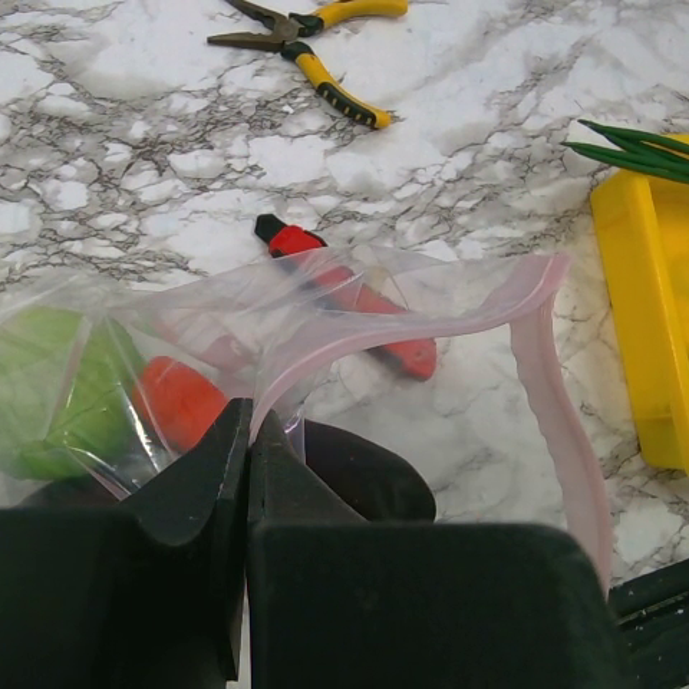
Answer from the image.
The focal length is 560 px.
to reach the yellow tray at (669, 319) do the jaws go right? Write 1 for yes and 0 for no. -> 1
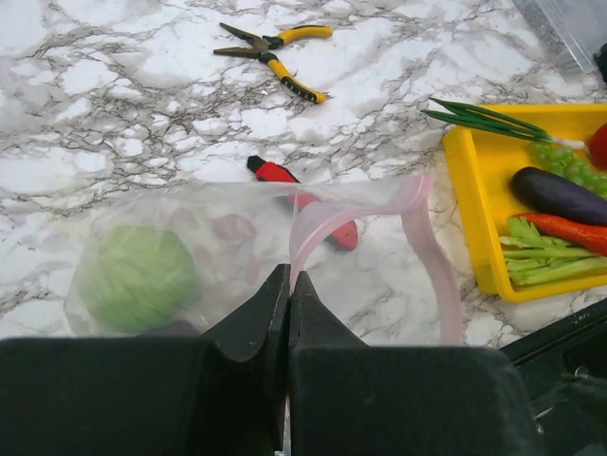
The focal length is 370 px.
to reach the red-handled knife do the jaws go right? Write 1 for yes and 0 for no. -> 0
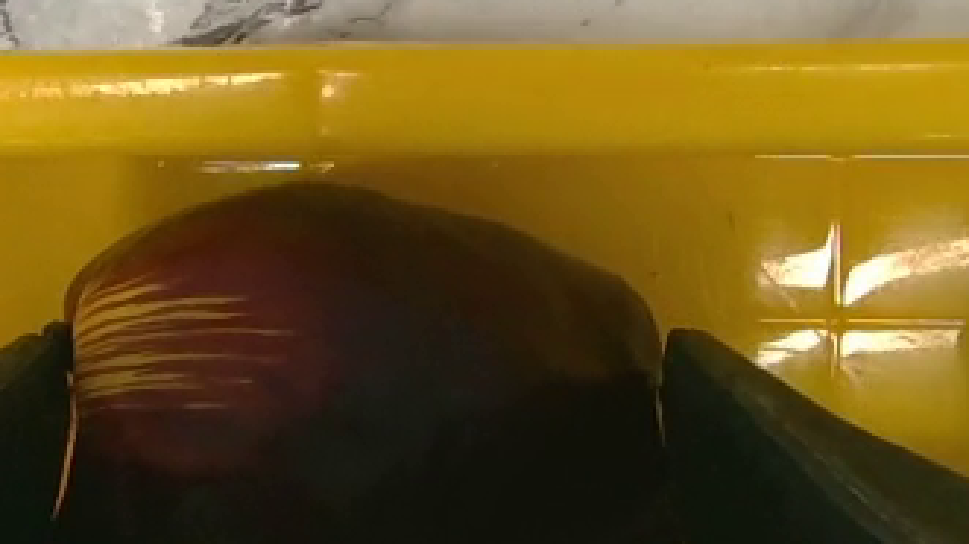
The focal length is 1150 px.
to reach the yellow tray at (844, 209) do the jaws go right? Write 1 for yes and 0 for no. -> 1
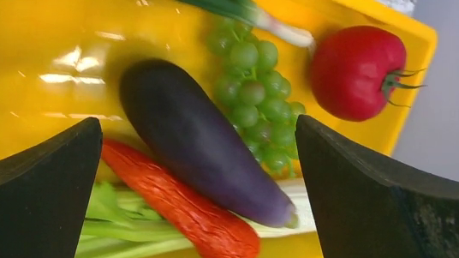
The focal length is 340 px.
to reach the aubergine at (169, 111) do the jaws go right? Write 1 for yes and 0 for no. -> 0
